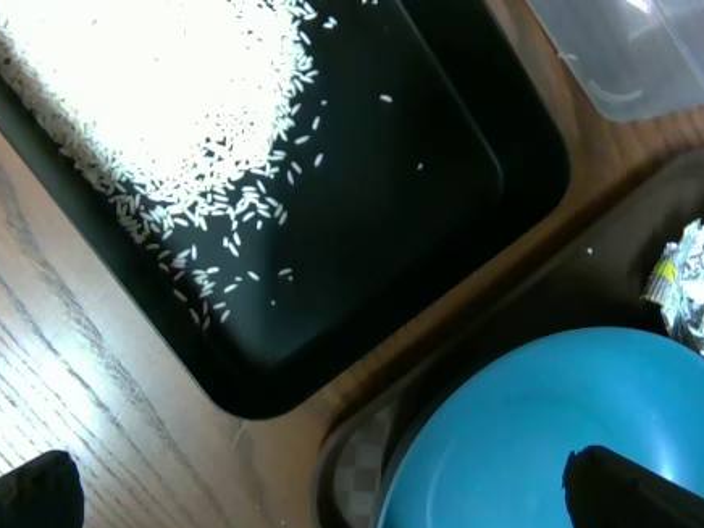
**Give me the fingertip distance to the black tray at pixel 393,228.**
About 7 in from the black tray at pixel 393,228.

